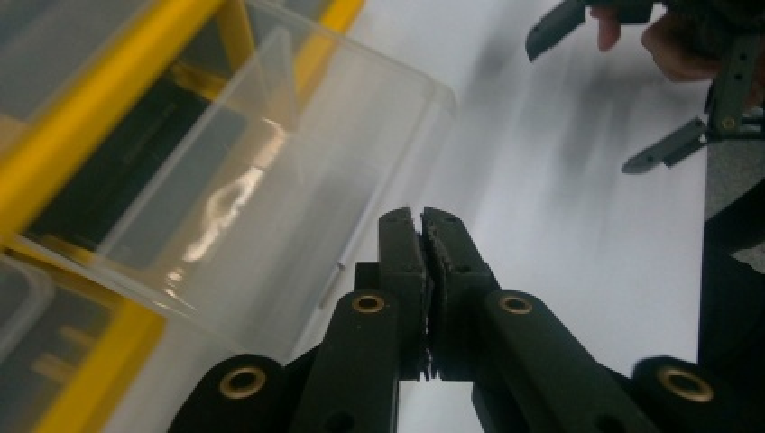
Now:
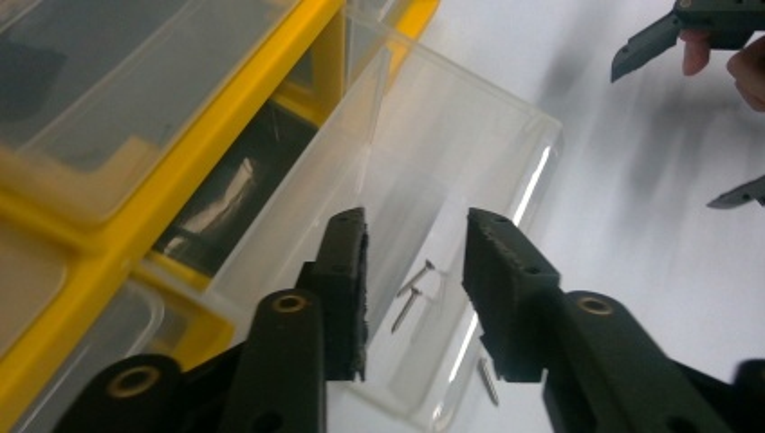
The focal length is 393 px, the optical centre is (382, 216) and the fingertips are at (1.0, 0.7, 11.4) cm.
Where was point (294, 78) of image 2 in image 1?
[211, 68]
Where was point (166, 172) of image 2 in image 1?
[34, 146]
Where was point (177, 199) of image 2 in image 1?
[51, 174]
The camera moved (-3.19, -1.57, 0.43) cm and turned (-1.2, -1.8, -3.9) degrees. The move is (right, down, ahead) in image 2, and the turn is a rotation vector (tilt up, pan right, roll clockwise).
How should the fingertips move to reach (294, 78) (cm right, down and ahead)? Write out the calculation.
In image 1: (211, 68)
Lens distortion: small
With the camera's turn undone = (211, 68) rotated by (1.2, 1.8, 3.9) degrees = (235, 50)
Shift in x = 235 − 294 = -59 px
Pixels from centre = 235 − 382 = -147 px
Depth = (focal length × move right − pixels from centre × move ahead) / shift = (393 × (-3.19) − (-147) × 0.43) / (-59) = (-1253.67 − (-63.21)) / (-59) = -1190.46 / (-59) = 20.2 cm
Right of the camera = (x − centre x) × depth / focal length = (294 − 382) × 20.2 / 393 = -4.5 cm
Down from the camera = (y − centre y) × depth / focal length = (78 − 216) × 20.2 / 393 = -7.1 cm
From the fingertips = (right, down, depth) − fingertips = (-4.5, -7.1, 20.2) − (1.0, 0.7, 11.4) = (-5.5, -7.8, 8.8) cm
Between the fingers? no
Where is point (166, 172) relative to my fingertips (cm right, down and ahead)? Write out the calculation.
In image 1: (34, 146)
Lens distortion: small
With the camera's turn undone = (34, 146) rotated by (1.2, 1.8, 3.9) degrees = (60, 117)
Shift in x = 60 − 166 = -106 px
Pixels from centre = 60 − 382 = -322 px
Depth = (focal length × move right − pixels from centre × move ahead) / shift = (393 × (-3.19) − (-322) × 0.43) / (-106) = (-1253.67 − (-138.46)) / (-106) = -1115.21 / (-106) = 10.5 cm
Right of the camera = (x − centre x) × depth / focal length = (166 − 382) × 10.5 / 393 = -5.8 cm
Down from the camera = (y − centre y) × depth / focal length = (172 − 216) × 10.5 / 393 = -1.2 cm
From the fingertips = (right, down, depth) − fingertips = (-5.8, -1.2, 10.5) − (1.0, 0.7, 11.4) = (-6.8, -1.9, -0.9) cm
Between the fingers? no
